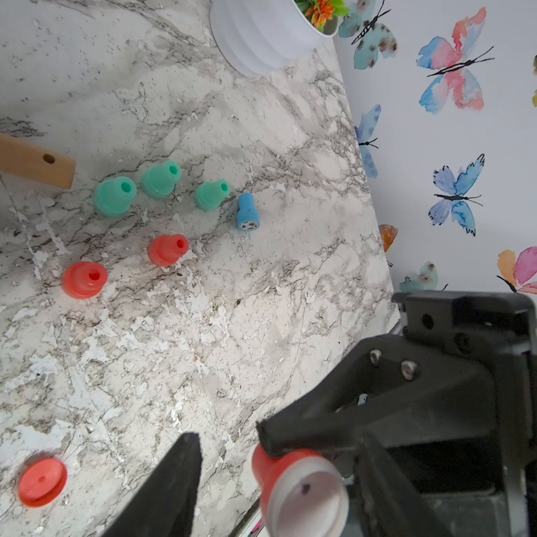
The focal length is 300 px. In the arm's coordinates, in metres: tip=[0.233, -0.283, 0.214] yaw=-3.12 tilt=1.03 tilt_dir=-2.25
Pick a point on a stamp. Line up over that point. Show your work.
Stamp: at (298, 493)
Where the gripper would land: (274, 444)
Error right in the picture ≈ -0.001 m
Error up in the picture ≈ -0.010 m
Picture right, in the arm's axes = (cos(yaw), sin(yaw)) = (cos(-3.12), sin(-3.12)) = (-1.000, -0.022)
Picture up, in the arm's axes = (-sin(yaw), cos(yaw)) = (0.022, -1.000)
Move = error right × picture right + error up × picture up = -0.001 × (-1.000, -0.022) + (-0.010) × (0.022, -1.000) = (0.001, 0.010) m
Target = tip + move = (0.233, -0.283) + (0.001, 0.010) = (0.234, -0.273) m
Distance to move = √(0.001² + 0.010²) = 0.010 m
Already lined up (within 0.02 m)? 0.010 < 0.02, so yes
